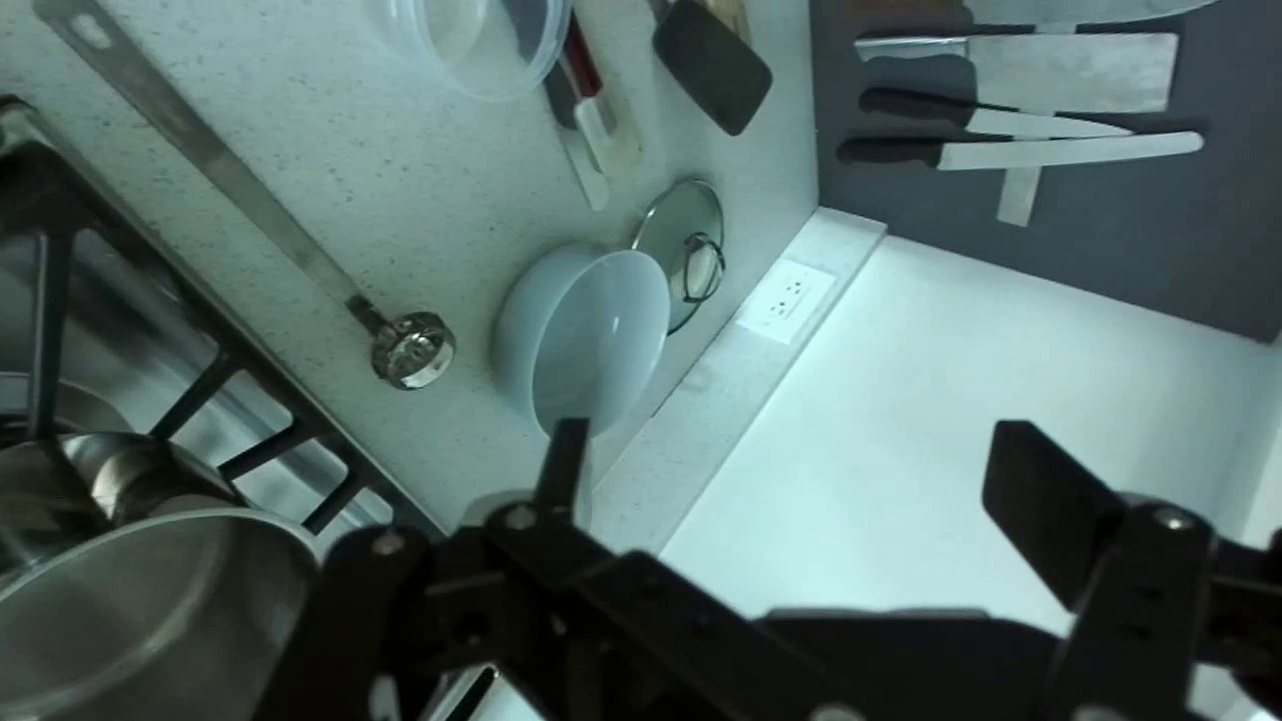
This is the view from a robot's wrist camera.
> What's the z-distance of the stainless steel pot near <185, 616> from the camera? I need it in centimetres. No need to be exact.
The stainless steel pot near <185, 616> sits about 38cm away.
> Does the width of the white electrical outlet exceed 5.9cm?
yes
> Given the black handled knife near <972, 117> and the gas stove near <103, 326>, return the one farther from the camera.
The black handled knife is the more distant one.
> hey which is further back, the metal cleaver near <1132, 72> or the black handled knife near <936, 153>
The black handled knife, it's more distant.
